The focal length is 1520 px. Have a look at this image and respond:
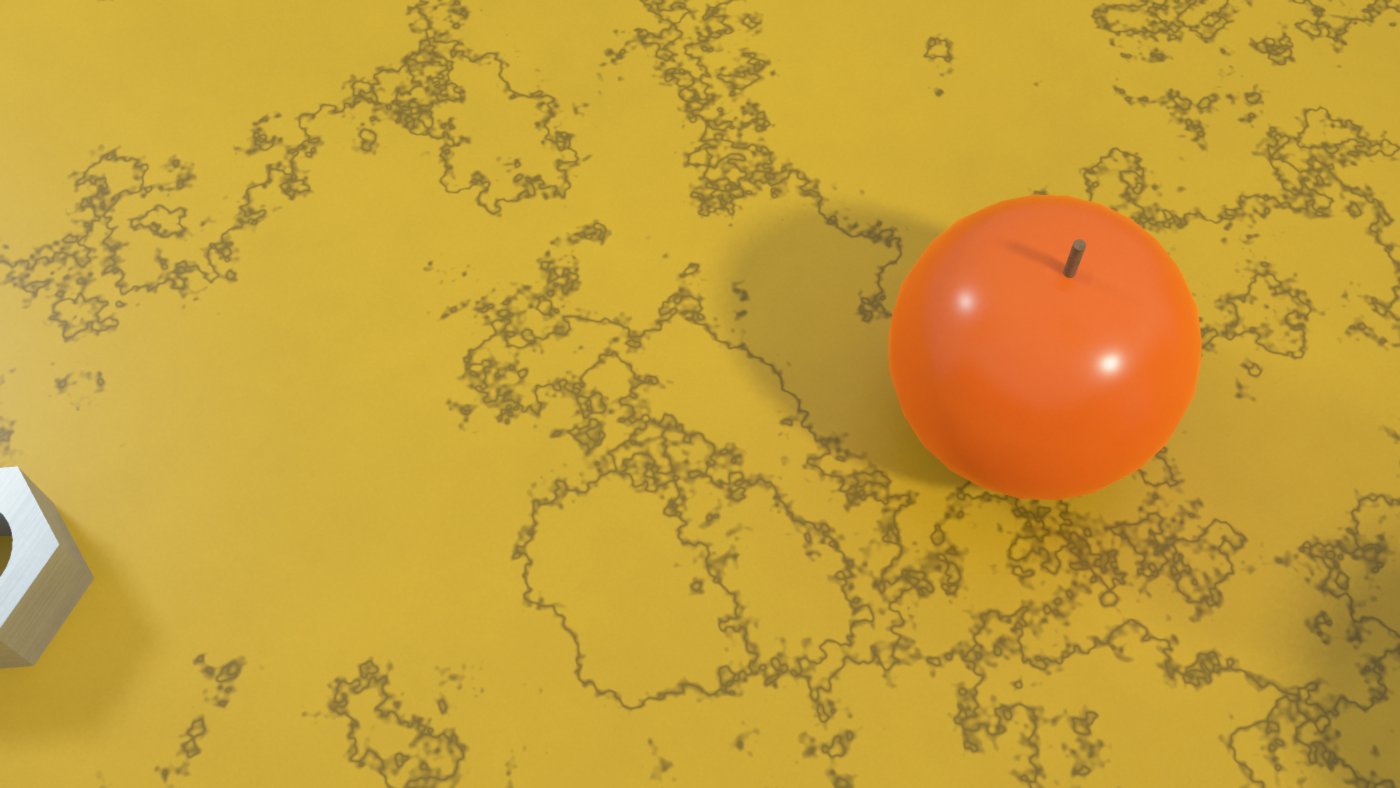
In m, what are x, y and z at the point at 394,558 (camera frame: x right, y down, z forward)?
(-0.068, 0.037, 0.341)

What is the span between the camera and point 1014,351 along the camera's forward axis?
0.981 ft

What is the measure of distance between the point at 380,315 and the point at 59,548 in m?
0.091

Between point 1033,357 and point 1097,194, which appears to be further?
point 1097,194

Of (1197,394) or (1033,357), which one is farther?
(1197,394)

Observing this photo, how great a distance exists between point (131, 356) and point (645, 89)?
146 mm

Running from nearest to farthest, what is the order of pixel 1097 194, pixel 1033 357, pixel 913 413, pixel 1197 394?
pixel 1033 357 < pixel 913 413 < pixel 1197 394 < pixel 1097 194

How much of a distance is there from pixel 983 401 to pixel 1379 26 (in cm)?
19.0

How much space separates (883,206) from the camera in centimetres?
38.2

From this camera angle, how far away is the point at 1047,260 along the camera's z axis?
11.93 inches

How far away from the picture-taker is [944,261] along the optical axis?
31.4cm

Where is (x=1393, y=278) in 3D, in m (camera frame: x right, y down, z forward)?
(0.169, -0.028, 0.370)

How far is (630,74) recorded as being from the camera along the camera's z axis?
15.88 inches

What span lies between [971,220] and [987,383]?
39 millimetres

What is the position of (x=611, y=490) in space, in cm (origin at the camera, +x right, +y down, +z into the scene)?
(-2.0, 2.2, 34.8)

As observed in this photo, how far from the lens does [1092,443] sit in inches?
11.92

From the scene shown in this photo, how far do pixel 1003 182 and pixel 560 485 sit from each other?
13.7 centimetres

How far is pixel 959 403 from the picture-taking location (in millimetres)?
307

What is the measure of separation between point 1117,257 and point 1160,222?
8.2 centimetres

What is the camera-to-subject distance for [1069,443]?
303mm

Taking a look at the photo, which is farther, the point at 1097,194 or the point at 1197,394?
the point at 1097,194

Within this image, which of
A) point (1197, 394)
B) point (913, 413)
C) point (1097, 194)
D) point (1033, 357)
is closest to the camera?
point (1033, 357)

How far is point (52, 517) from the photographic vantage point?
33.4 centimetres
